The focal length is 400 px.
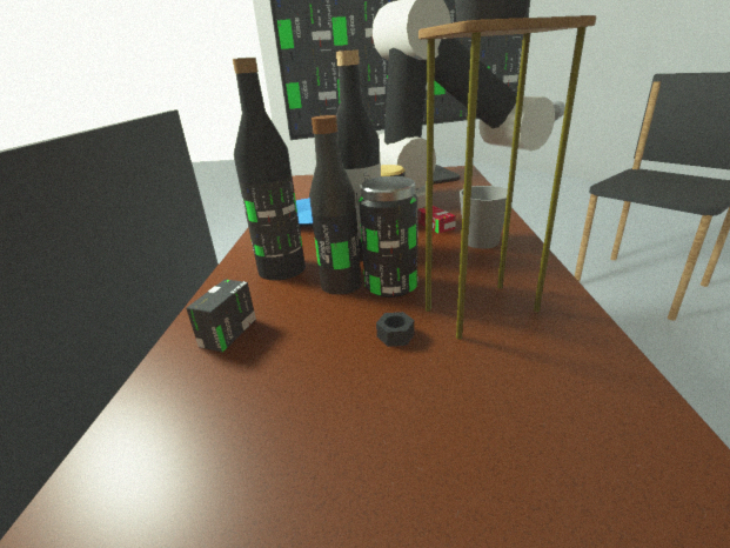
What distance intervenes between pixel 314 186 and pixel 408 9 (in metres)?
0.421

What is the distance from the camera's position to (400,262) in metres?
0.523

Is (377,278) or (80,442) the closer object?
(80,442)

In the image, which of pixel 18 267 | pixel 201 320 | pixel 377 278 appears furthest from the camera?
pixel 18 267

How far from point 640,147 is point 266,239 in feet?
6.237

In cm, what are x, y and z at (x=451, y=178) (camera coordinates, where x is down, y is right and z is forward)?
(-24.5, 22.2, 103.6)

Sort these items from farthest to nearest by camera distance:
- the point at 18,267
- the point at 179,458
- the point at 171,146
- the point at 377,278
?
the point at 171,146 → the point at 18,267 → the point at 377,278 → the point at 179,458

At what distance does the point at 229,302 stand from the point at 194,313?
4.0 cm

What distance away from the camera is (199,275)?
4.032ft

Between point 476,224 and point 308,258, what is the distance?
0.925ft

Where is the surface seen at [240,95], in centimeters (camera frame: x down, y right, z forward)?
(-23.0, -16.1, 52.3)

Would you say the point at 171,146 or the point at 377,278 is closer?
the point at 377,278

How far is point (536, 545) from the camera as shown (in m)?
0.264

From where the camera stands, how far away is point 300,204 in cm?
90.7

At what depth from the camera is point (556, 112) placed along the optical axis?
92.5 cm

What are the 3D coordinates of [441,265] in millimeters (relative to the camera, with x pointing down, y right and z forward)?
(-14, 119, 629)

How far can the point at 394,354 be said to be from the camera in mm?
445

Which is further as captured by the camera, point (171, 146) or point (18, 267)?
point (171, 146)

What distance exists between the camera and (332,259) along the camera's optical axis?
0.543m

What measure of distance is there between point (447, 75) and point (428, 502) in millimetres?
745

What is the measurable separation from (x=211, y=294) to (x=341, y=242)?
17.4cm

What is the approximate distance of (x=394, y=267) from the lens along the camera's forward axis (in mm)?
524

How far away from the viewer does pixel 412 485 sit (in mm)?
307
